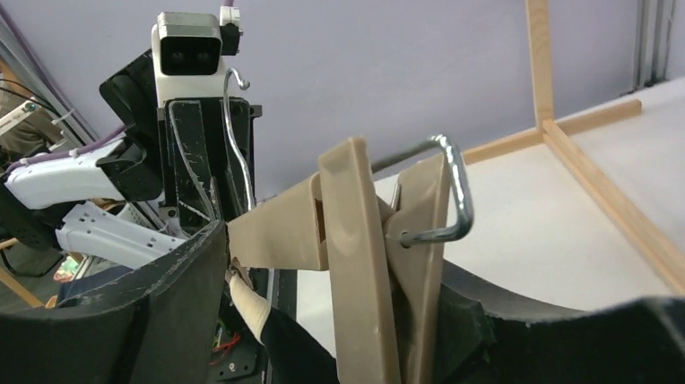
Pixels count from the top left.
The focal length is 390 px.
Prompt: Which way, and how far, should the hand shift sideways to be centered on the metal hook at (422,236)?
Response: Something like 2.5 cm right.

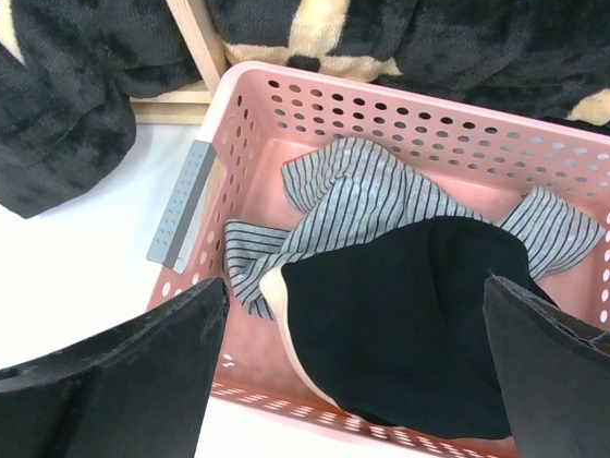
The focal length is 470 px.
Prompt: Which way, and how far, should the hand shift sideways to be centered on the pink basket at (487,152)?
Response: Something like 9.2 cm right.

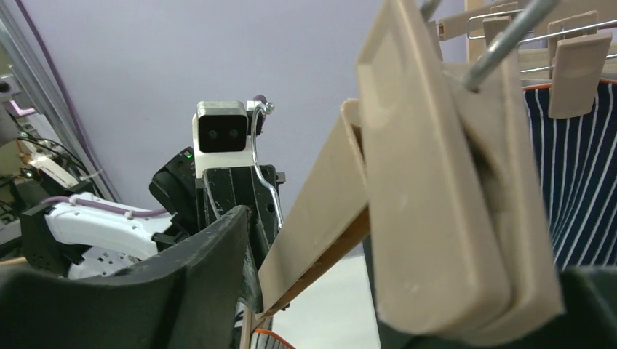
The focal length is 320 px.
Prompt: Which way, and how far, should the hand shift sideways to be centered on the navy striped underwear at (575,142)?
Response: Something like 17.1 cm right.

